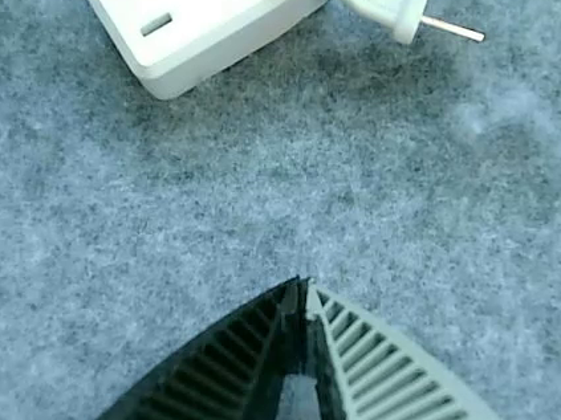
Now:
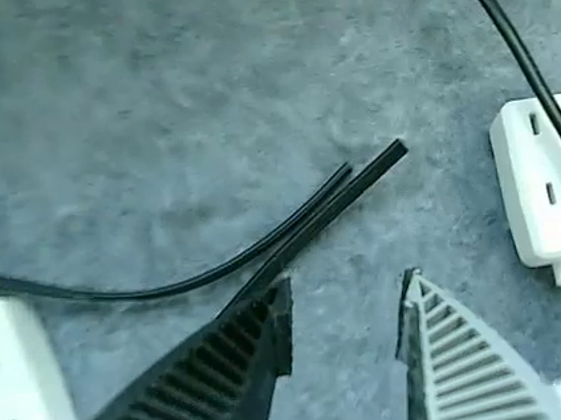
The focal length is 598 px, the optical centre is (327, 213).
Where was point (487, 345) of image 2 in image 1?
on the gripper
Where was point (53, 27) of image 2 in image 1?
out of view
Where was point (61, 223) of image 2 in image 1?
out of view
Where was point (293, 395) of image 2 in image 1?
out of view
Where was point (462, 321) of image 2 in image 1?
on the gripper
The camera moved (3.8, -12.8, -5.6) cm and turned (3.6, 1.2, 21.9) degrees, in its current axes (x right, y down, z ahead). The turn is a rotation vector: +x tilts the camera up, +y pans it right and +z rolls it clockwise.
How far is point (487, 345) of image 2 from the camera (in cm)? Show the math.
In image 1: it moves with the camera, so can't triangulate
Depth ≈ 10.4 cm
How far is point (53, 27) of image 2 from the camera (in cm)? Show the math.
In image 1: out of view, so can't triangulate
Depth ≈ 22.0 cm
